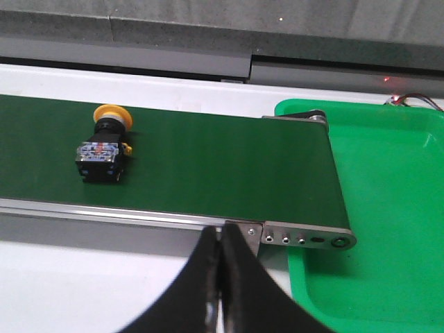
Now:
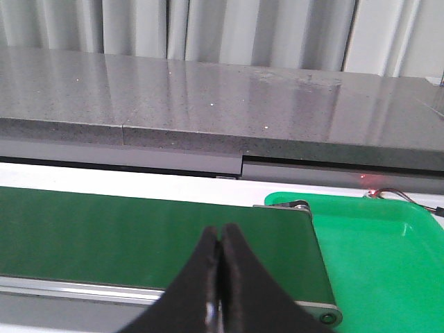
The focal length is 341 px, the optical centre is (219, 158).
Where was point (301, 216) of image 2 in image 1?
[316, 128]
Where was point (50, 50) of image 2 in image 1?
out of view
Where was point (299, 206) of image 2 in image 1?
[314, 117]
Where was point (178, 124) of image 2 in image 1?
[176, 15]
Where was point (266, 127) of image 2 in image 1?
[280, 18]
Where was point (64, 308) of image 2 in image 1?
[56, 227]
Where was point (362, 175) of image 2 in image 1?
[386, 78]
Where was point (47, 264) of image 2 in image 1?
[32, 183]
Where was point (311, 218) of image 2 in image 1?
[327, 129]
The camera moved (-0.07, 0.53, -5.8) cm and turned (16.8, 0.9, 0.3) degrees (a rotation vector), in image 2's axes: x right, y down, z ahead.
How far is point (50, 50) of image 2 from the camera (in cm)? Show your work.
Match in image 1: out of view, so can't triangulate
Estimated depth ≈ 113.0 cm
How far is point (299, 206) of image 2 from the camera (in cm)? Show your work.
Match in image 1: (314, 117)
Lens distortion: small
With the camera's turn undone = (314, 117) rotated by (-16.8, -0.9, -0.3) degrees = (309, 217)
Disparity in y = 217 − 206 = 11 px
Pixels from centre = 217 − 158 = 59 px
Depth = (focal length × move down − pixels from centre × move ahead) / disparity = (341 × 0.53 − 59 × (-5.8)) / 11 = (180.73 − (-342.2)) / 11 = 522.93 / 11 = 47.5 cm
